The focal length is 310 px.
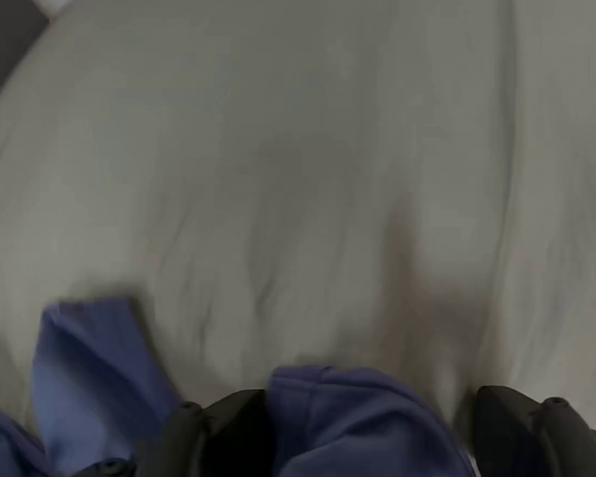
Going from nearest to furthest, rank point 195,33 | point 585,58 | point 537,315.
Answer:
point 537,315 < point 585,58 < point 195,33

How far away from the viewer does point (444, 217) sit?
9.7cm

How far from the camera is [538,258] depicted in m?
0.083

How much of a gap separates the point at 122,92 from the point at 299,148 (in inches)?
5.99

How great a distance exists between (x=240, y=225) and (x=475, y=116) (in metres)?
0.103

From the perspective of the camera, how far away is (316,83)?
13.1cm

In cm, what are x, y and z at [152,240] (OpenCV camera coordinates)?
(-6.3, 0.0, 12.7)

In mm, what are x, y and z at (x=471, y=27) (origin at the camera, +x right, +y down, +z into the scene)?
(85, -118, 124)

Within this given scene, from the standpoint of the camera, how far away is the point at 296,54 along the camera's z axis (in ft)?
0.468

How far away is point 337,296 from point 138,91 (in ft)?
0.591

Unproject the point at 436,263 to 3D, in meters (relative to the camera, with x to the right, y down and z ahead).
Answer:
(0.045, 0.008, 0.093)

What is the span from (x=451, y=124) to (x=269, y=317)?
0.334 ft

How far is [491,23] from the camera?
0.123 m

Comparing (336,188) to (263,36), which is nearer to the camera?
(336,188)

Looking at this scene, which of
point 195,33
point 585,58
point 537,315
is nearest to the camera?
point 537,315

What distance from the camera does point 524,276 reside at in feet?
0.272

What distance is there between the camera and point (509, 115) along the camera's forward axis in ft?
0.335

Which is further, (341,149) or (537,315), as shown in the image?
(341,149)

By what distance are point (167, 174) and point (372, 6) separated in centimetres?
14.5

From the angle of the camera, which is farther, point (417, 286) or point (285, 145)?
point (285, 145)

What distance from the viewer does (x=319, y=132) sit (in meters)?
0.121

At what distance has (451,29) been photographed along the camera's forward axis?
12.6 centimetres

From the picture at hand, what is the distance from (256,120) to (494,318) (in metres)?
0.123
